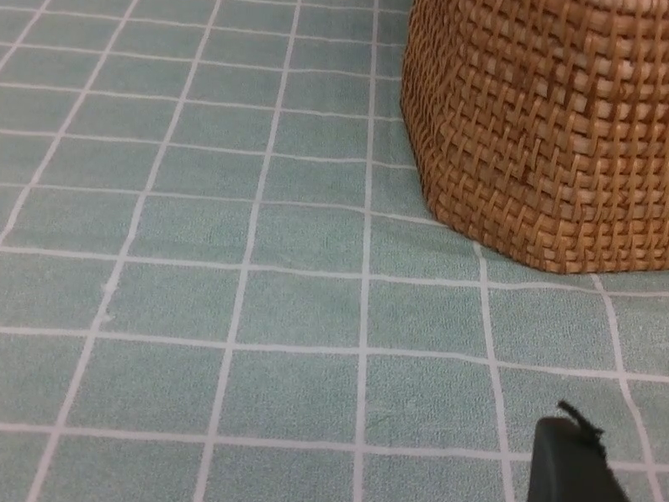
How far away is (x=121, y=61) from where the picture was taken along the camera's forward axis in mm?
435

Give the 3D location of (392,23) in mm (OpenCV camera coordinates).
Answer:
(37, -144, 488)

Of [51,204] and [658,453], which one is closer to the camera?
[658,453]

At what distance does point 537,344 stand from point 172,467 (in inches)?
5.40

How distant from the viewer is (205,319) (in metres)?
0.28

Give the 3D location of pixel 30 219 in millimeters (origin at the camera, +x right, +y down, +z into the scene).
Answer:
(-127, -13, 324)

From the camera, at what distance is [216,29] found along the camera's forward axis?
1.541 feet

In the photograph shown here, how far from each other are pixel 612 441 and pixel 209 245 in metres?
0.17

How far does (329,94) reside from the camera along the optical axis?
1.371ft

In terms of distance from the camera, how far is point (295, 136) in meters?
0.38

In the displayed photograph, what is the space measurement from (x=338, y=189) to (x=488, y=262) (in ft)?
0.26

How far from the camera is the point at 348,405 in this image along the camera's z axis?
0.834ft

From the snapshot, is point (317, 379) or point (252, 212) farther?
point (252, 212)

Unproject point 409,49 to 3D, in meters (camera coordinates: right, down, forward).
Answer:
(0.037, -0.100, 0.381)

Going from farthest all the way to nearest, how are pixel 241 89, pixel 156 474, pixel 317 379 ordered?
pixel 241 89
pixel 317 379
pixel 156 474

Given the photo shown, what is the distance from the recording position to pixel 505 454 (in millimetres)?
241

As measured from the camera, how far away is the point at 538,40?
26.8 cm

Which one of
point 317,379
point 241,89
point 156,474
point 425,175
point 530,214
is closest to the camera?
point 156,474

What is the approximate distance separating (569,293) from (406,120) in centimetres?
13.4

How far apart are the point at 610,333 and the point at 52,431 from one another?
200mm

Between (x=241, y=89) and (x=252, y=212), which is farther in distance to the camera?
(x=241, y=89)

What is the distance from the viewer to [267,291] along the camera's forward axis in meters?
0.30

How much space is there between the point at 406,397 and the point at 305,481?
4.8 cm
